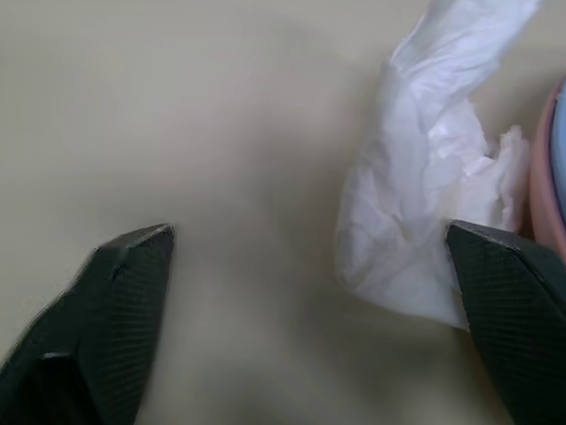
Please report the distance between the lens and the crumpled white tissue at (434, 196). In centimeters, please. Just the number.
9.7

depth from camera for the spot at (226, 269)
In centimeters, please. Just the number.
10.7

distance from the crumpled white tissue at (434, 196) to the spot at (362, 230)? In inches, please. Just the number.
0.9

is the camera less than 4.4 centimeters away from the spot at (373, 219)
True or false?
false

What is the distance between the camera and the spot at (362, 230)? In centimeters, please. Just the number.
9.0

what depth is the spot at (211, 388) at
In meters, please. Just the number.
0.091

